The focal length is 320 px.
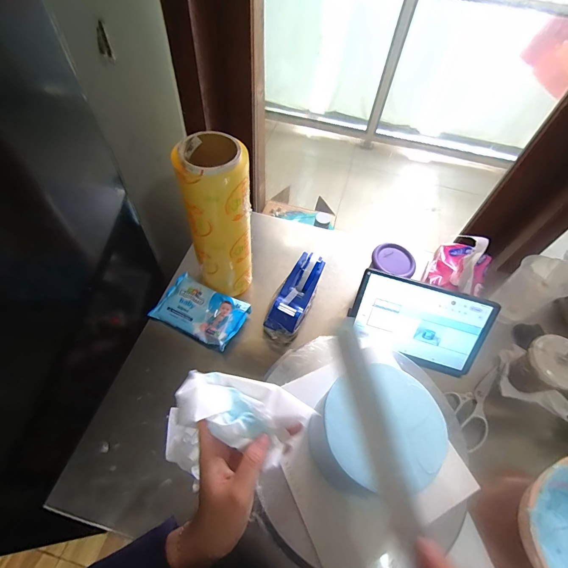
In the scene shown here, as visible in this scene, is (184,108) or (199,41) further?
(184,108)

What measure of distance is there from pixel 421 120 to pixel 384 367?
246.3 cm

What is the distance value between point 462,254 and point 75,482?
807mm

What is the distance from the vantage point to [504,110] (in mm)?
2110

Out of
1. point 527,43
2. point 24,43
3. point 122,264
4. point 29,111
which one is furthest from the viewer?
point 527,43

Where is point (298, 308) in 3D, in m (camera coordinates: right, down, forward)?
(0.026, 0.045, 0.604)

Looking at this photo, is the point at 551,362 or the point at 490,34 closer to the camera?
the point at 551,362

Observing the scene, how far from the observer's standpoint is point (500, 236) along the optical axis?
784 mm

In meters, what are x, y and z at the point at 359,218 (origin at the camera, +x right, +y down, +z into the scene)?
(0.450, -0.392, 1.931)

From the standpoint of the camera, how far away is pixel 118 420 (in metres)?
0.545

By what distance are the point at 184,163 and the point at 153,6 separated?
1.358 feet

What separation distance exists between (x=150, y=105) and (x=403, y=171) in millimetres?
1942

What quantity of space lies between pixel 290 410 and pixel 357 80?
2.412m

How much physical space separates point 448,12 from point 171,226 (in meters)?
2.118

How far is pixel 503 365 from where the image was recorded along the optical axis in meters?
0.629

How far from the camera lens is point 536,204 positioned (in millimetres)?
717

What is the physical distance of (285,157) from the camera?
227.0cm

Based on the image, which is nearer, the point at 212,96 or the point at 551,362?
the point at 551,362

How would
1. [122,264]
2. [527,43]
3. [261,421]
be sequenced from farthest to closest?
[527,43] > [122,264] > [261,421]

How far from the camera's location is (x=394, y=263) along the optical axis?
62.6 centimetres

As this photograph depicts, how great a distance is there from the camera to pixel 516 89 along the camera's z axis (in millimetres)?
2026

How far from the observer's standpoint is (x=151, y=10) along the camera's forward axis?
2.016 ft

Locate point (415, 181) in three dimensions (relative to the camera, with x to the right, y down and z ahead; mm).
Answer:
(879, -686, 2175)
